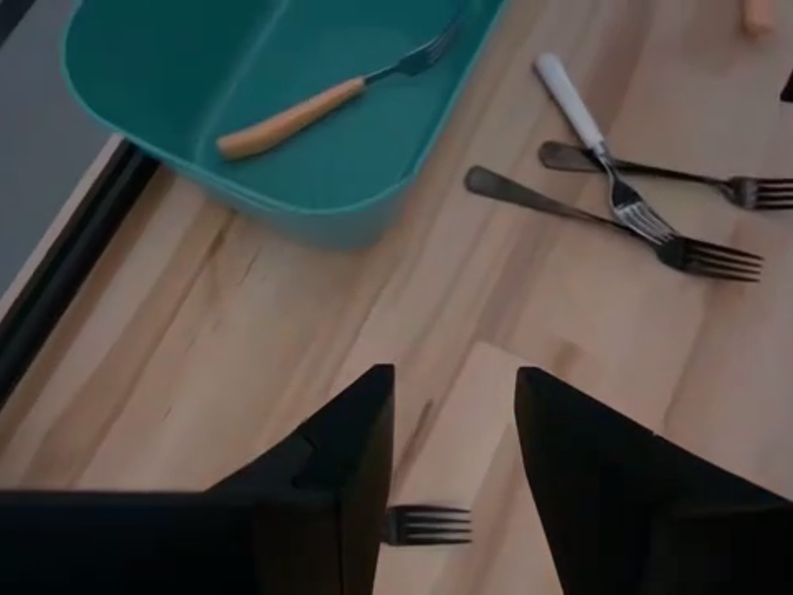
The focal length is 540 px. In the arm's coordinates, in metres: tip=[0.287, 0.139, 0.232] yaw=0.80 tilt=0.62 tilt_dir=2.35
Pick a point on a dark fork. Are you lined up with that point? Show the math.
Dark fork: pixel (704, 258)
Going straight down, the gripper lands at: (428, 434)
Offset right in the picture ≈ 0.196 m
Offset up in the picture ≈ 0.120 m
Picture right, in the arm's axes = (cos(yaw), sin(yaw)) = (cos(0.80), sin(0.80)) = (0.697, 0.717)
Picture up, in the arm's axes = (-sin(yaw), cos(yaw)) = (-0.717, 0.697)
Move = offset right × picture right + offset up × picture up = 0.196 × (0.697, 0.717) + 0.120 × (-0.717, 0.697) = (0.051, 0.224) m
Goal = tip + move = (0.287, 0.139) + (0.051, 0.224) = (0.338, 0.363) m
Length of the move = √(0.051² + 0.224²) = 0.230 m
Lined up (within 0.02 m)? 0.230 ≥ 0.02, so no
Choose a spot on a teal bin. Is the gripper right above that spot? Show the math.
Teal bin: pixel (184, 68)
Going straight down, the gripper lands at: (428, 434)
Offset right in the picture ≈ -0.157 m
Offset up in the picture ≈ 0.225 m
Picture right, in the arm's axes = (cos(yaw), sin(yaw)) = (cos(0.80), sin(0.80)) = (0.697, 0.717)
Picture up, in the arm's axes = (-sin(yaw), cos(yaw)) = (-0.717, 0.697)
Move = offset right × picture right + offset up × picture up = -0.157 × (0.697, 0.717) + 0.225 × (-0.717, 0.697) = (-0.271, 0.044) m
Goal = tip + move = (0.287, 0.139) + (-0.271, 0.044) = (0.016, 0.183) m
Length of the move = √((-0.271)² + 0.044²) = 0.275 m
Lined up (within 0.02 m)? 0.275 ≥ 0.02, so no
